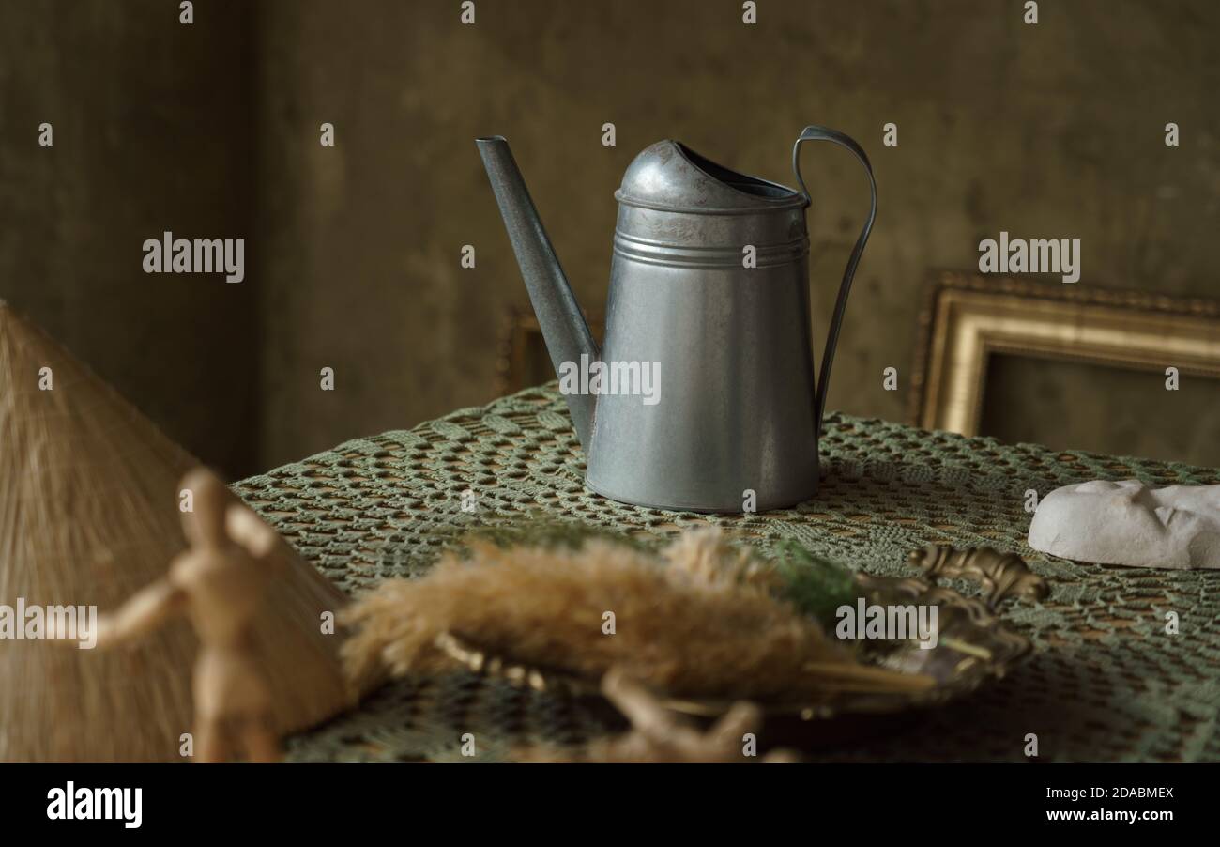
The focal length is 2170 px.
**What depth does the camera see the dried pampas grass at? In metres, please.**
1.04 m.

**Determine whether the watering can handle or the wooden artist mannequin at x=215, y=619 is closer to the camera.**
The wooden artist mannequin.

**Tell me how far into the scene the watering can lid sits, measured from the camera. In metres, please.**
1.36 m.

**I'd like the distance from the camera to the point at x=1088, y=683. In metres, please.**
1.14 m.

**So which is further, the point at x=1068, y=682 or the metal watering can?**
The metal watering can.

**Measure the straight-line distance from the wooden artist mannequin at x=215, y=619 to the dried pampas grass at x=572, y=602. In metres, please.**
0.17 m.

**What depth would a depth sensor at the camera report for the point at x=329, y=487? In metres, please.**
1.40 m.

